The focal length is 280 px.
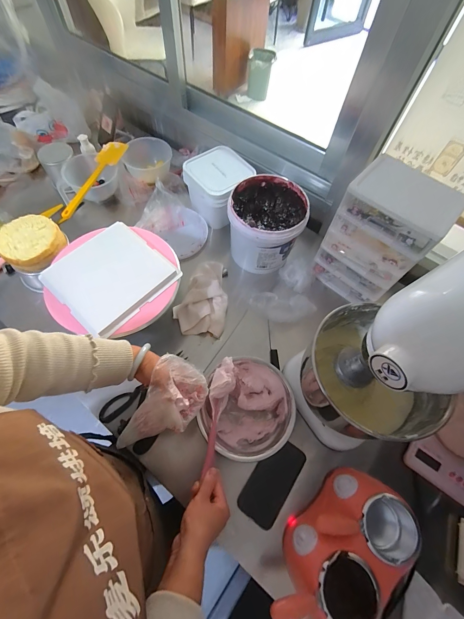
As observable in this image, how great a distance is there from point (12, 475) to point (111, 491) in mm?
108

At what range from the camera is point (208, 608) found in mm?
978

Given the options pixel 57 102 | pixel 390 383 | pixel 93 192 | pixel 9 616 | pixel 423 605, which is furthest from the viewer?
pixel 57 102

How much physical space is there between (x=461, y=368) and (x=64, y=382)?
52.4cm

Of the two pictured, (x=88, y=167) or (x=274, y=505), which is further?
(x=88, y=167)

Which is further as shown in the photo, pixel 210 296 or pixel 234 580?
pixel 234 580

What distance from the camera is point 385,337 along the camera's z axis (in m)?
0.33

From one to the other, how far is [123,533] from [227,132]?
0.97 m

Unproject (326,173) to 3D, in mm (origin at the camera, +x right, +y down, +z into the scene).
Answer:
(260, -374, 760)

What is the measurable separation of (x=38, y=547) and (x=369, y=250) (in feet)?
2.31

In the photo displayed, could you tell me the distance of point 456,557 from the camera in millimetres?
522

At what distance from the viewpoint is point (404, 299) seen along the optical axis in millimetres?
334

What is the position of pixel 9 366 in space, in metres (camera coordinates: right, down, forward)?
(-0.294, 0.076, 0.366)

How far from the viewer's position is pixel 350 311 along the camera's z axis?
523 millimetres

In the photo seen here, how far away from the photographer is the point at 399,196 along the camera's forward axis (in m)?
0.55

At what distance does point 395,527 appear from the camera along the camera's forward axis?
51.2 centimetres

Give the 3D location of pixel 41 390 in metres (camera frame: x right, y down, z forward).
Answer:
(-0.288, 0.122, 0.418)

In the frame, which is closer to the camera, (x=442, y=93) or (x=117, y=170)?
(x=442, y=93)

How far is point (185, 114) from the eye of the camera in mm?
906

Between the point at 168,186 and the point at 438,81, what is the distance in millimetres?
701

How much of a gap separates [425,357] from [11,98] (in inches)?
63.78

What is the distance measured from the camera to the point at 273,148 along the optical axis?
810mm

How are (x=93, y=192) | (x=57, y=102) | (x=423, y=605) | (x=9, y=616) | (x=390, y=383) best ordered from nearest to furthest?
(x=9, y=616)
(x=390, y=383)
(x=423, y=605)
(x=93, y=192)
(x=57, y=102)
